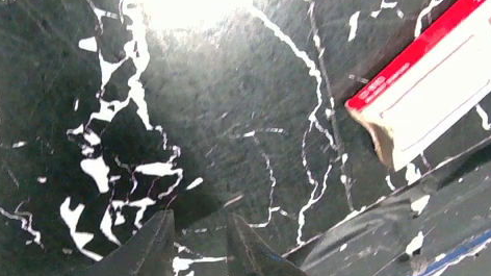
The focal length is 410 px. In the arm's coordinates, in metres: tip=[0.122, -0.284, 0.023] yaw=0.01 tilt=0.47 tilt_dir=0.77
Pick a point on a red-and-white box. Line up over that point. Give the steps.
Red-and-white box: at (477, 42)
Where the gripper would land: (189, 207)
Gap right in the picture: about 0.104 m
Gap up in the picture: about 0.058 m
Picture right, in the arm's axes = (cos(yaw), sin(yaw)) = (cos(0.01), sin(0.01)) = (1.000, 0.010)
Picture up, in the arm's axes = (-sin(yaw), cos(yaw)) = (-0.010, 1.000)
Move = gap right * picture right + gap up * picture up = 0.104 * (1.000, 0.010) + 0.058 * (-0.010, 1.000) = (0.103, 0.059) m
New position = tip + move = (0.122, -0.284) + (0.103, 0.059) = (0.225, -0.225) m
Distance to move = sqrt(0.103^2 + 0.059^2) = 0.119 m
Already lined up (within 0.02 m)? 0.119 >= 0.02, so no
